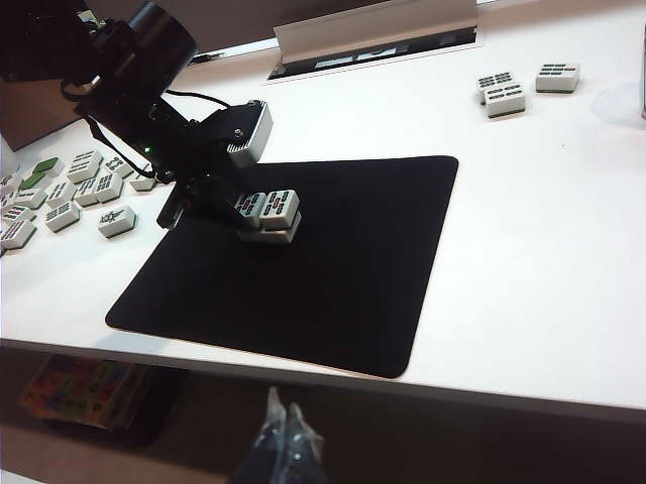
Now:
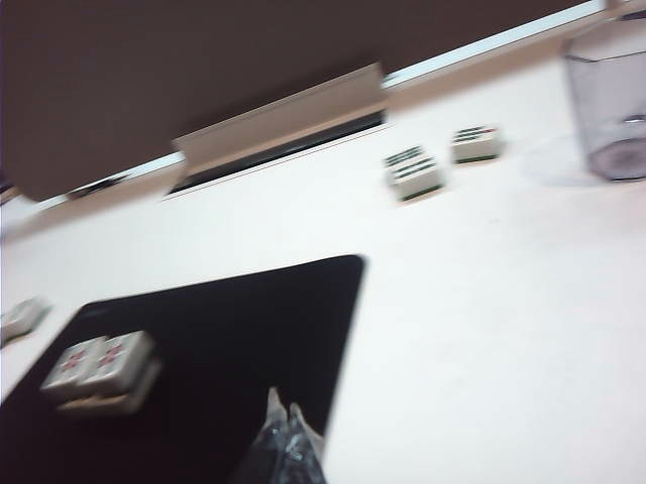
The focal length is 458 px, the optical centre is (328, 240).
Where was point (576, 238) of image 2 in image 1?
[622, 166]
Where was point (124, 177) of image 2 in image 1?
[220, 55]
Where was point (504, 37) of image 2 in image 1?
out of view
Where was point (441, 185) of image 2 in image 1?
[523, 109]
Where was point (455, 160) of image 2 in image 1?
[537, 89]
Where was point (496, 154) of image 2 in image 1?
[572, 90]
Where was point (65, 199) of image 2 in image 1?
hidden
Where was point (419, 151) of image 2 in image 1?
[508, 77]
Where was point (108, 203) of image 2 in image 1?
[209, 78]
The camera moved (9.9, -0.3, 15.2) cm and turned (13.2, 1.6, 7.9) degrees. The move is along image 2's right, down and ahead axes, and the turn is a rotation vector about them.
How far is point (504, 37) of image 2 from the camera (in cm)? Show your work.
In image 1: out of view, so can't triangulate
Depth by eye: about 67.4 cm
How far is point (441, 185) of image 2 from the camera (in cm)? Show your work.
In image 1: (523, 109)
Lens distortion: small
With the camera's turn undone = (523, 109) rotated by (-13.2, -1.6, -7.9) degrees = (488, 195)
Disparity in x = 488 - 441 = 47 px
Pixels from centre = 488 - 328 = 160 px
Depth = (focal length * move right - pixels from centre * move ahead) / disparity = (458 * 9.9 - 160 * 15.2) / 47 = (4534.2 - 2432) / 47 = 2102.2 / 47 = 44.7 cm
